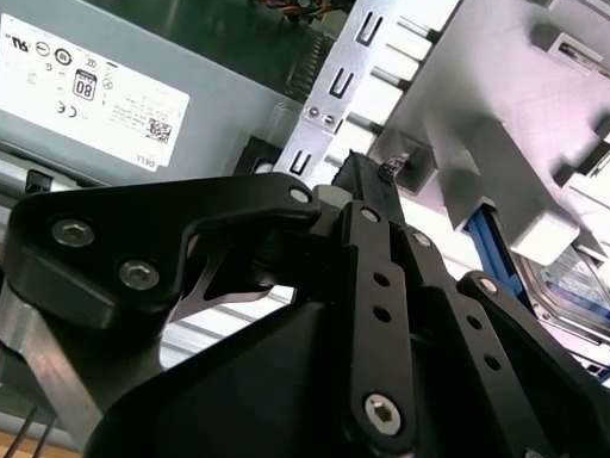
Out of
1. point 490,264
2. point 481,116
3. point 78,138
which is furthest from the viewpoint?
point 481,116

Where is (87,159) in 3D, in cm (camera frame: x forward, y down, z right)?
(21.9, -3.2, -9.9)

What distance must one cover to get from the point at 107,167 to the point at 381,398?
0.192 meters

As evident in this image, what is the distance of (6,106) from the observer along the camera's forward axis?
20.7cm

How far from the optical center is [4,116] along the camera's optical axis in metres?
0.210

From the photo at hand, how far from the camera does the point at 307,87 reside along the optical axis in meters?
0.213

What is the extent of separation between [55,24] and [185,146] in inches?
2.66

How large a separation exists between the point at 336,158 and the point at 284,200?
0.907ft

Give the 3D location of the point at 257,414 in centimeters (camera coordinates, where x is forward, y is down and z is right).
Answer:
(6.4, 2.5, -0.6)

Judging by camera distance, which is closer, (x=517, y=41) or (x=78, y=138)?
(x=78, y=138)

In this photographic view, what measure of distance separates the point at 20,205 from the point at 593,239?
423mm

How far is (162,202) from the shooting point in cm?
9.2

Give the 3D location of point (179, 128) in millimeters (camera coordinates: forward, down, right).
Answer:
(207, -44, -54)

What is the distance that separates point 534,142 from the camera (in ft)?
1.158

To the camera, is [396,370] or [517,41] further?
[517,41]

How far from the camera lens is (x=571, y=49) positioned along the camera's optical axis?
292mm

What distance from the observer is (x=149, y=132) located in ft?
0.686

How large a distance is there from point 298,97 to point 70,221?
0.453ft

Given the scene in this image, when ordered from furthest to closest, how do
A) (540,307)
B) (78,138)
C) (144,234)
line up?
(540,307), (78,138), (144,234)

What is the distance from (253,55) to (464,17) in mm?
173

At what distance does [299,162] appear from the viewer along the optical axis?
19.5 cm

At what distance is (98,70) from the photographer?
7.70 inches

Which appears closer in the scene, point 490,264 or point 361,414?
point 361,414
